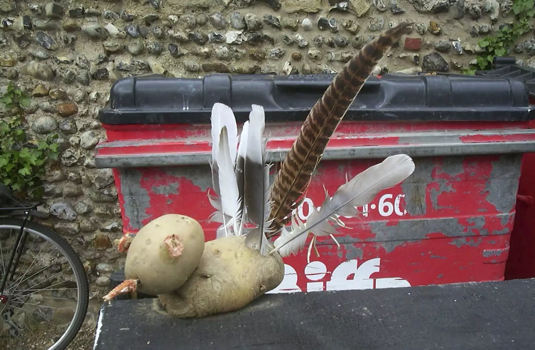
> How wide does the white feather at (x=256, y=180) measure?
0.8 in.
> Before I pick it up, is the potato at (x=225, y=280) wider than 1.6 in?
Yes.
> Would the brown striped feather at (x=325, y=126) go between two walls 0.4 in apart?
No.
